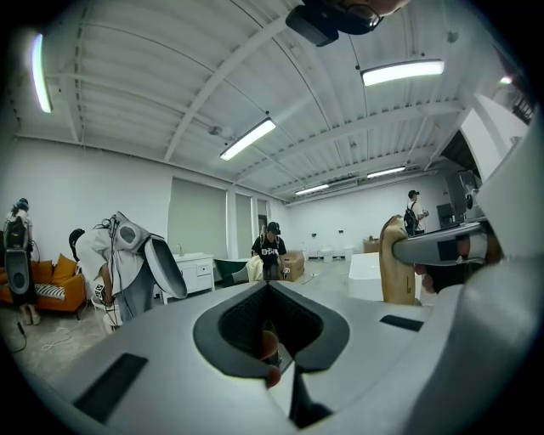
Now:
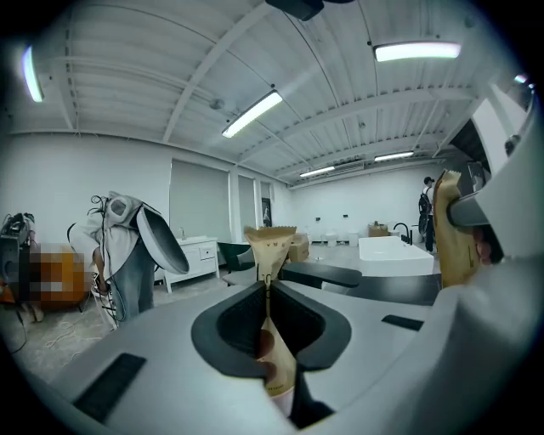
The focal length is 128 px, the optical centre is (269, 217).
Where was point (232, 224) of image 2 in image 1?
[229, 241]
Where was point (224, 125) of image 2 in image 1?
[223, 148]
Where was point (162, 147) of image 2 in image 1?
[163, 166]
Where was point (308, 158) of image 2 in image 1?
[302, 177]
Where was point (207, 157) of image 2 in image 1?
[206, 176]
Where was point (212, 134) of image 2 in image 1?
[210, 156]
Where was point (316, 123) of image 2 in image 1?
[309, 145]
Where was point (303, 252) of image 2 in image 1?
[299, 269]
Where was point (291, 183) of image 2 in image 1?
[288, 201]
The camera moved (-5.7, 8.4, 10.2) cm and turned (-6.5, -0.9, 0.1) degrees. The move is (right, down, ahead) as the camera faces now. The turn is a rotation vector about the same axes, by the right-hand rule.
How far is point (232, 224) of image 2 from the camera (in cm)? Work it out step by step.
Match in image 1: (229, 241)
Lens distortion: small
Without the rotation = (229, 241) rotated by (6.5, 0.9, -0.1) degrees = (232, 226)
Disparity in y = 226 - 224 = 2 px, too small to triangulate
Depth ≈ 334.1 cm
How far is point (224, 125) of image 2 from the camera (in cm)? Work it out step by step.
Match in image 1: (223, 148)
Lens distortion: too large to triangulate
Depth ≈ 203.0 cm
